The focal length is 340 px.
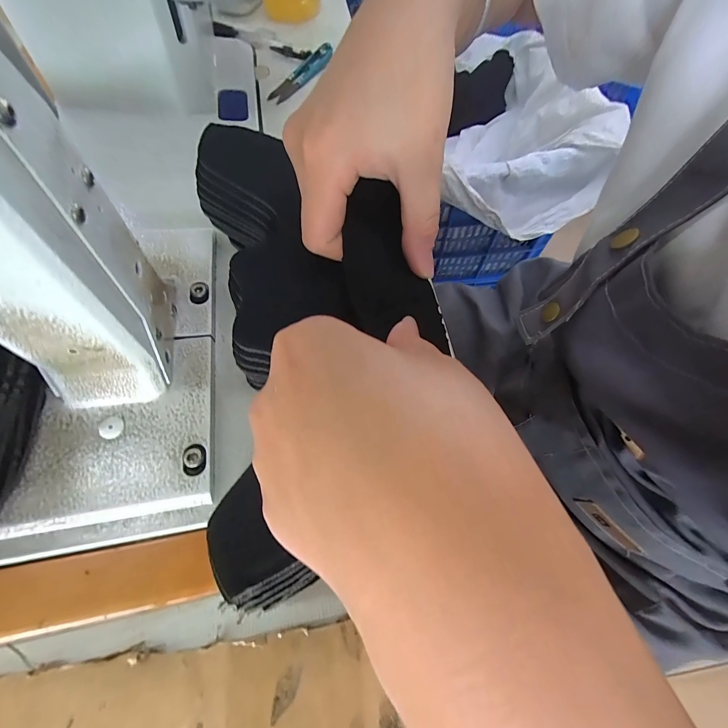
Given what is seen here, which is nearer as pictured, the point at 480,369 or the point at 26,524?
the point at 26,524

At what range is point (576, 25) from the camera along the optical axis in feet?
0.730

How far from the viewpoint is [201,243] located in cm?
24.7

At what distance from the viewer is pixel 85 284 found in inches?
5.09

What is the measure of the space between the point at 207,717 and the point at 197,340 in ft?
0.613

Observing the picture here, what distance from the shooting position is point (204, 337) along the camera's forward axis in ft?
0.711

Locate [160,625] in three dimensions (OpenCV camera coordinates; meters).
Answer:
(-0.101, 0.130, 0.168)

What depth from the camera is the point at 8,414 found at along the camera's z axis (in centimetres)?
16.2

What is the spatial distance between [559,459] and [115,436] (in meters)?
0.322

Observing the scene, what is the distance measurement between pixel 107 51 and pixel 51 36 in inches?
1.94

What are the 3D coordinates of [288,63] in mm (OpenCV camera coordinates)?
(-83, -332, 370)

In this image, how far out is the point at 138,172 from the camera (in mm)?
389

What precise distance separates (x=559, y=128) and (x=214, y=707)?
2.803 ft

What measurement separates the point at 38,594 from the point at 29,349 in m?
0.117

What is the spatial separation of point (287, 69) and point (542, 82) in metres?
0.566

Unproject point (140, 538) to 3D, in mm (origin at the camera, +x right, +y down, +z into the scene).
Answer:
(-116, 91, 175)

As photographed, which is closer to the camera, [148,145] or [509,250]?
[148,145]

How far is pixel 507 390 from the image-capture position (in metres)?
0.322

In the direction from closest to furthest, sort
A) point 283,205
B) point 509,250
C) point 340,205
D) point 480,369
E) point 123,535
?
point 340,205 → point 123,535 → point 283,205 → point 480,369 → point 509,250

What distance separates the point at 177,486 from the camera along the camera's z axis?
179 millimetres

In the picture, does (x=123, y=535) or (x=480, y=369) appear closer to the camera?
(x=123, y=535)

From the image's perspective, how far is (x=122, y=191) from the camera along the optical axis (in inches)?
15.85

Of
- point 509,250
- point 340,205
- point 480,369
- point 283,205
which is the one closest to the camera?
point 340,205
